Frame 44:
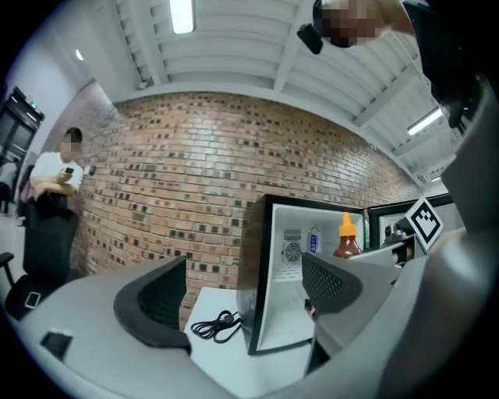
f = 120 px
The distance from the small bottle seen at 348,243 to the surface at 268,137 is 98.4 centimeters.
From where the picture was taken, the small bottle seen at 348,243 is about 16.1 centimeters away.
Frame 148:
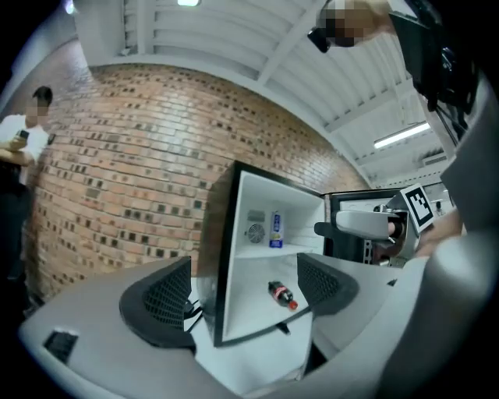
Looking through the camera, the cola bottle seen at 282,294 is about 33.9 centimeters away.
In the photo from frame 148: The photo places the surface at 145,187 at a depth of 54.8 centimeters.
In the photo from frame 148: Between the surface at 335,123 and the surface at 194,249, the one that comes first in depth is the surface at 194,249.
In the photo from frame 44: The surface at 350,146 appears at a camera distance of 115.4 centimeters.
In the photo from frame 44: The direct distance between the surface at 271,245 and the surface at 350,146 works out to 174.0 centimeters.
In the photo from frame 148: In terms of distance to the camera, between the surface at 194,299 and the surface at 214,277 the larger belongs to the surface at 194,299.
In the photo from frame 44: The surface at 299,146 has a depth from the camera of 96.9 centimeters.
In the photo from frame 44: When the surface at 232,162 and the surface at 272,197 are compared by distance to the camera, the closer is the surface at 272,197.
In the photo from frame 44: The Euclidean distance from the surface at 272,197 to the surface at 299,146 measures 91.8 centimeters.
